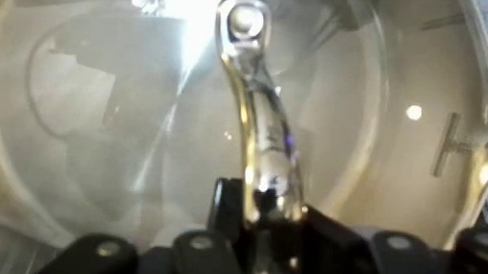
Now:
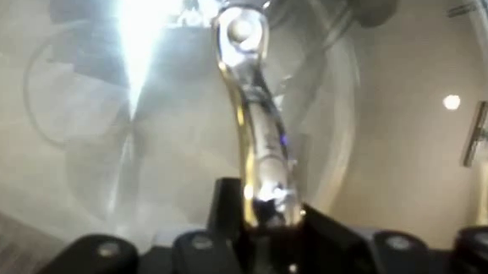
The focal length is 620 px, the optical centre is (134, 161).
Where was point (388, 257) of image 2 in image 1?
on the gripper
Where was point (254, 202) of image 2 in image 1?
moved
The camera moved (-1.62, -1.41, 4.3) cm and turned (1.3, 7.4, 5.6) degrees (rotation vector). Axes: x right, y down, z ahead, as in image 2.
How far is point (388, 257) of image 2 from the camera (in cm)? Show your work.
Same point in image 1: it moves with the camera, so can't triangulate
Depth by eye ≈ 12.0 cm
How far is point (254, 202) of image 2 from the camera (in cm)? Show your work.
Same point in image 1: it moved, so can't triangulate
Depth by eye ≈ 14.5 cm
